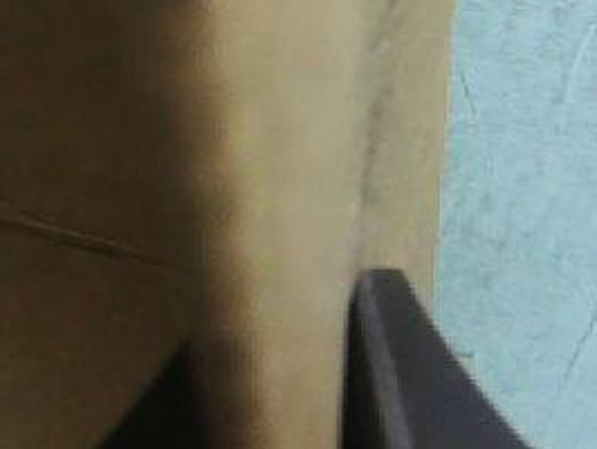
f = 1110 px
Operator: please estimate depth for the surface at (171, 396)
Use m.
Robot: 0.093
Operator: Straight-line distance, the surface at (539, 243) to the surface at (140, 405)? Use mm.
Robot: 168
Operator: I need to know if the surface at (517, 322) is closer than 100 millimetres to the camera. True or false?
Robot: False.
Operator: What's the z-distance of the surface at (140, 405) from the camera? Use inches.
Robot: 3.6
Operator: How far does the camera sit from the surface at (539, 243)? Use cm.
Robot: 24.6
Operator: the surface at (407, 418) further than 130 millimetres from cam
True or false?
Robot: False.
